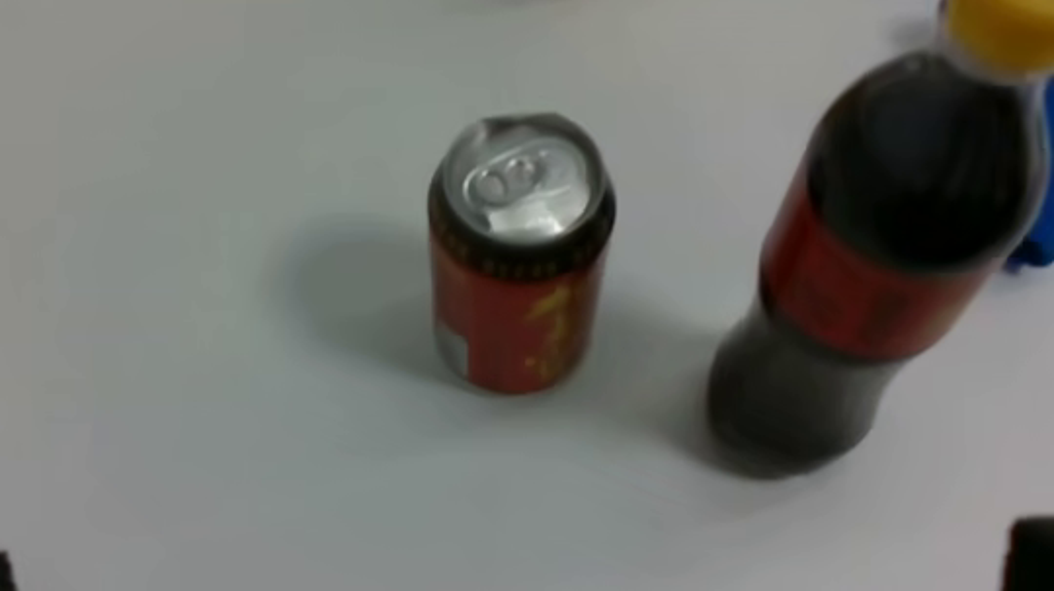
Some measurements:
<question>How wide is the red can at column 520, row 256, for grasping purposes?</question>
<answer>5.7 centimeters.</answer>
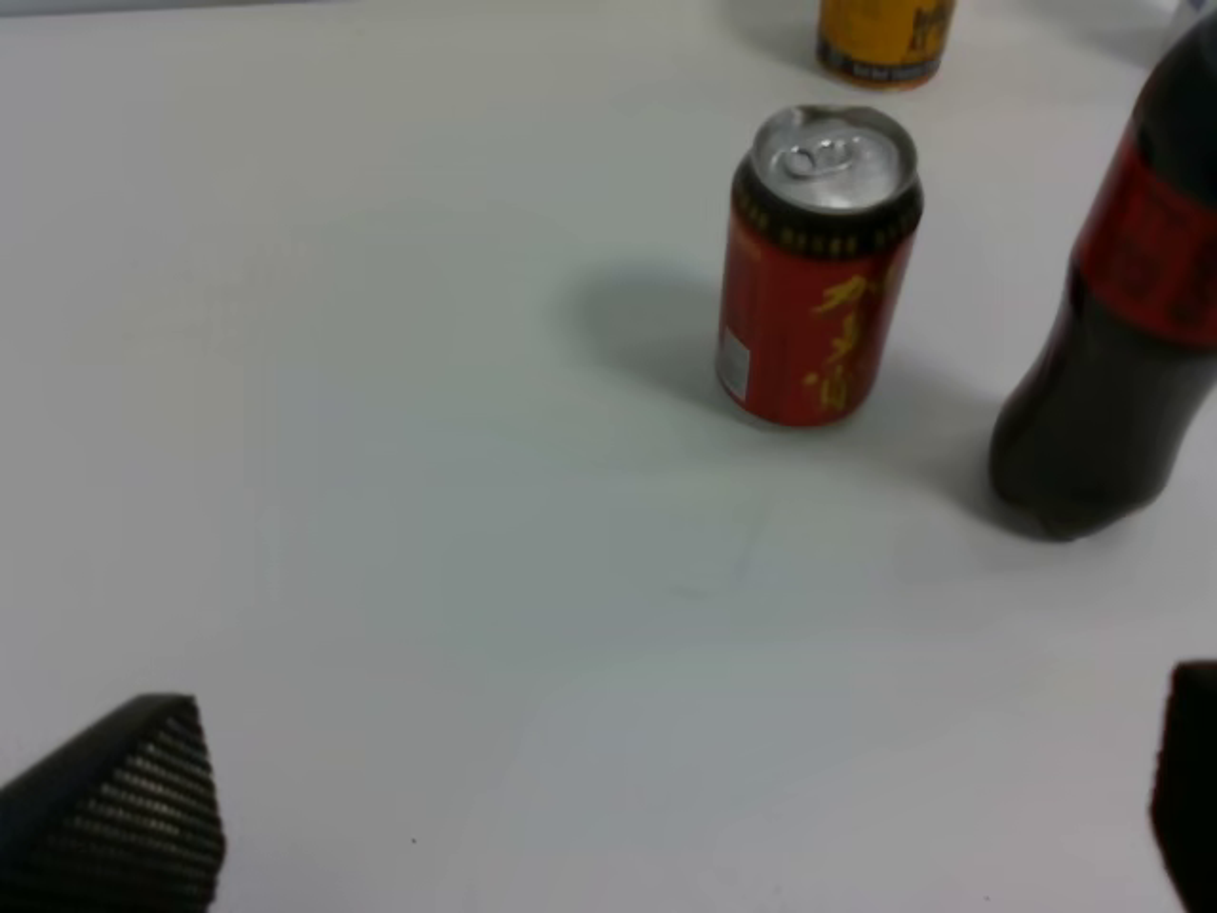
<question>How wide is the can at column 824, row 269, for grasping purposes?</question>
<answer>6.1 centimeters.</answer>
